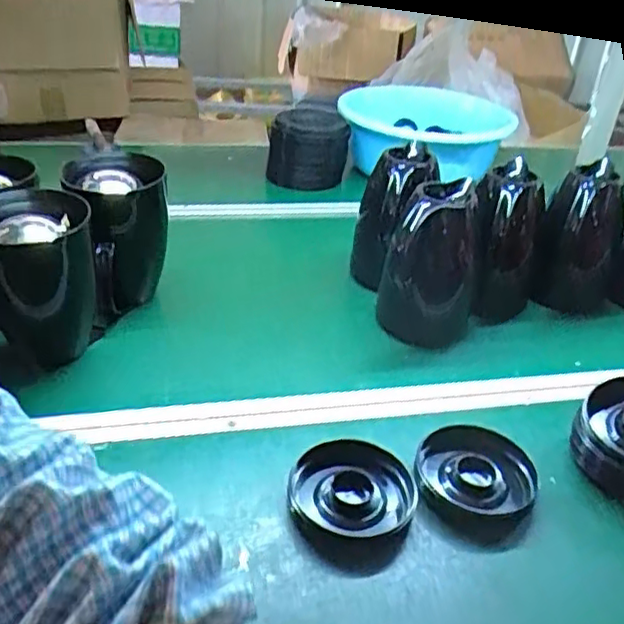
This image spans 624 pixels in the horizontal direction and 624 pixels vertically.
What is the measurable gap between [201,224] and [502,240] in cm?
49.8

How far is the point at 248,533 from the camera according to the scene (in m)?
0.614

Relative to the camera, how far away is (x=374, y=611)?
1.840 feet

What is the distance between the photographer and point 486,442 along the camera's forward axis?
0.697 m

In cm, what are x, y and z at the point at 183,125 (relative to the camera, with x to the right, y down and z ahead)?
(-39.1, -56.8, 199.3)

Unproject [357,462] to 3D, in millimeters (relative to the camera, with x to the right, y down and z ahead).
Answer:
(46, 154, 668)

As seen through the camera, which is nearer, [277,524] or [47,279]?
[277,524]

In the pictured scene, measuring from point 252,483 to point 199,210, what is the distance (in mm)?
650

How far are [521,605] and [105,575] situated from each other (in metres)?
0.466

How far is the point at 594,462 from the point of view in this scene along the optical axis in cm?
71.7

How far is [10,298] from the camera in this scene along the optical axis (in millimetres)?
776

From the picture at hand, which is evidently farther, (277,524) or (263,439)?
(263,439)

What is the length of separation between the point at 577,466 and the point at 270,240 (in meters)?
0.621

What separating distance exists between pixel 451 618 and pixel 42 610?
0.433 m

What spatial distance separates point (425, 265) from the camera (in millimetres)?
875

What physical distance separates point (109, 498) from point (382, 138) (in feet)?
4.133

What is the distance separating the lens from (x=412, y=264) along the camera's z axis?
864 millimetres

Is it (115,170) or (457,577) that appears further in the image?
(115,170)

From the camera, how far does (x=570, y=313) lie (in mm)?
1026

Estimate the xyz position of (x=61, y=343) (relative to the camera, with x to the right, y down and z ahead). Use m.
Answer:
(-0.316, 0.040, 0.826)

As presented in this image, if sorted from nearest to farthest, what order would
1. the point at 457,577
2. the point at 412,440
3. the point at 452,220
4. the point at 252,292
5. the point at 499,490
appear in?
1. the point at 457,577
2. the point at 499,490
3. the point at 412,440
4. the point at 452,220
5. the point at 252,292

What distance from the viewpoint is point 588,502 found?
678 millimetres

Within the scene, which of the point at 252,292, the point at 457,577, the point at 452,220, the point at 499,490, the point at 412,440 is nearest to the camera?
the point at 457,577
